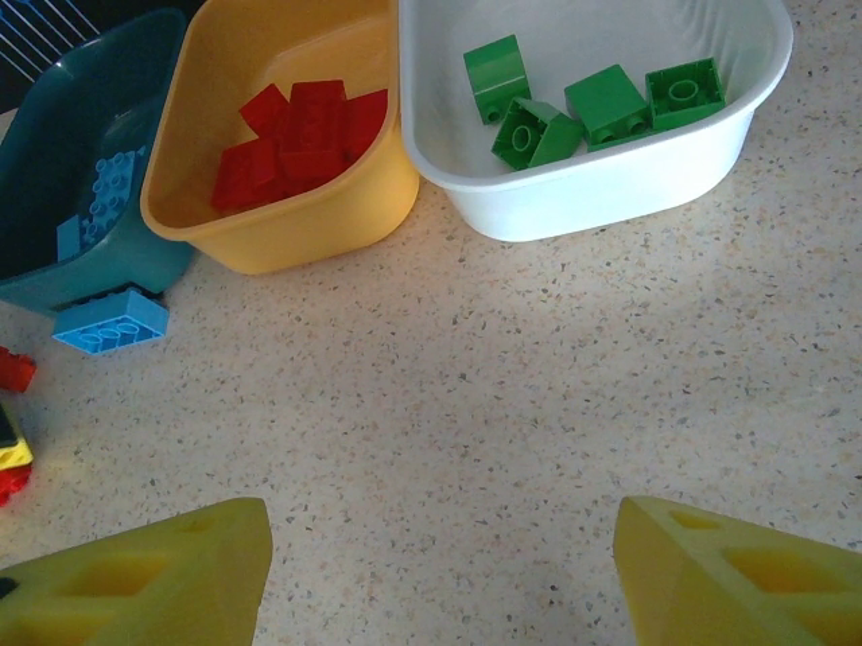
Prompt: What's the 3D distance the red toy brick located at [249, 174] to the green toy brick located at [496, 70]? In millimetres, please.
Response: 167 mm

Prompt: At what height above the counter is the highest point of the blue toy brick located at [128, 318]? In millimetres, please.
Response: 31 mm

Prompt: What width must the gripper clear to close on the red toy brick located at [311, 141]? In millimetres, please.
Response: 38 mm

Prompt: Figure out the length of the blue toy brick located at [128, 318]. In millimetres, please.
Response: 71 mm

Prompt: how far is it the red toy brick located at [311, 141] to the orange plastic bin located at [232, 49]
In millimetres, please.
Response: 164 mm

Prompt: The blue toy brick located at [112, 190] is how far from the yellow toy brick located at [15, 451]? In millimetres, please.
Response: 173 mm

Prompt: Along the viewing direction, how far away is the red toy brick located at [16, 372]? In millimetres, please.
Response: 366 mm

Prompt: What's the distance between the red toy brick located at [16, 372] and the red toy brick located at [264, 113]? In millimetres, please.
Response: 251 mm

